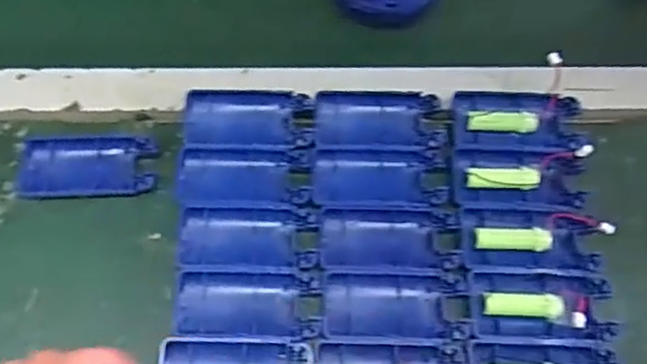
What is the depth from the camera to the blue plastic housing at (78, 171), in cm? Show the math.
Edges: (15, 182), (156, 177)
Real span across the line of sight: about 10.2 cm
Span in the image = sqrt((156 - 15)^2 + (182 - 177)^2) = 141 px
Focal length: about 680 px
Distance = focal length * real span / span in the image = 680 * 10.2 / 141 = 49.2 cm
